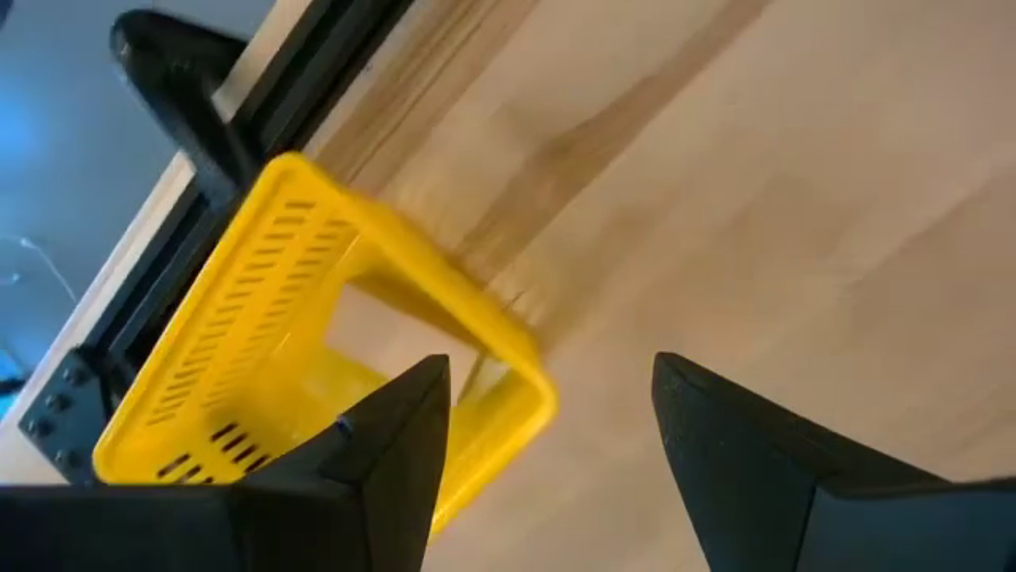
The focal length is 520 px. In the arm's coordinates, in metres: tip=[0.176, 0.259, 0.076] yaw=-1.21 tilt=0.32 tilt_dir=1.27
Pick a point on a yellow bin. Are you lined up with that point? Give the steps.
Yellow bin: pixel (272, 302)
Where the gripper would land: (600, 306)
Offset right in the picture ~ -0.128 m
Offset up in the picture ~ 0.000 m
Picture right, in the arm's axes = (cos(yaw), sin(yaw)) = (cos(-1.21), sin(-1.21)) = (0.353, -0.936)
Picture up, in the arm's axes = (-sin(yaw), cos(yaw)) = (0.936, 0.353)
Move = offset right * picture right + offset up * picture up = -0.128 * (0.353, -0.936) + 0.000 * (0.936, 0.353) = (-0.045, 0.120) m
Target = tip + move = (0.176, 0.259) + (-0.045, 0.120) = (0.131, 0.379) m
Distance to move = sqrt((-0.045)**2 + 0.120**2) = 0.128 m
Lined up (within 0.02 m)? 0.128 >= 0.02, so no
